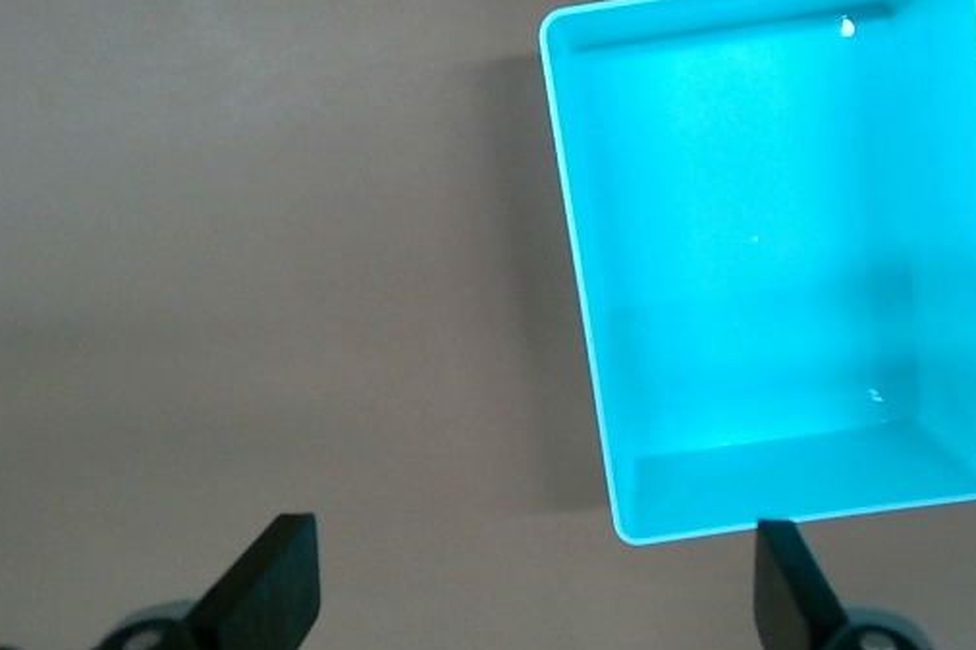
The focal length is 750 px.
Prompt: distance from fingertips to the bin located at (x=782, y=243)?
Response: 38.5cm

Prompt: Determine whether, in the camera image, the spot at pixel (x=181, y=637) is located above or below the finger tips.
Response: below

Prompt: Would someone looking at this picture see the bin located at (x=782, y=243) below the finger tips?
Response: no

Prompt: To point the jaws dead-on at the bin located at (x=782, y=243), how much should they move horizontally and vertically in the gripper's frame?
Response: right 14.4cm, then up 3.2cm

